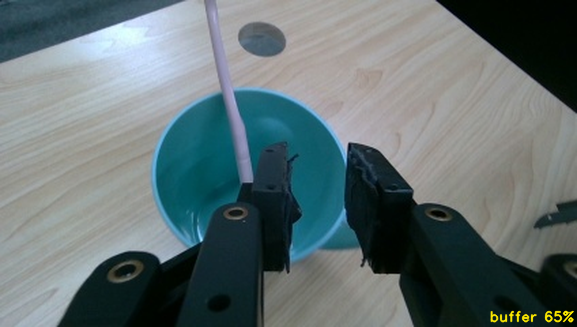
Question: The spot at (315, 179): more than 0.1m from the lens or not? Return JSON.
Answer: {"estimate": true}

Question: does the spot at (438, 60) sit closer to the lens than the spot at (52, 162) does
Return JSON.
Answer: {"estimate": false}

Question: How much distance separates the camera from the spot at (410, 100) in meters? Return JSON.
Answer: {"estimate_m": 0.314}

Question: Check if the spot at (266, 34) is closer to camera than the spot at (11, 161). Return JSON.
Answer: {"estimate": false}

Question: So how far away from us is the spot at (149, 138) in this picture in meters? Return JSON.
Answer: {"estimate_m": 0.240}

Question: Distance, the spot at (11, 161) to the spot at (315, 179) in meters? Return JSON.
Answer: {"estimate_m": 0.220}

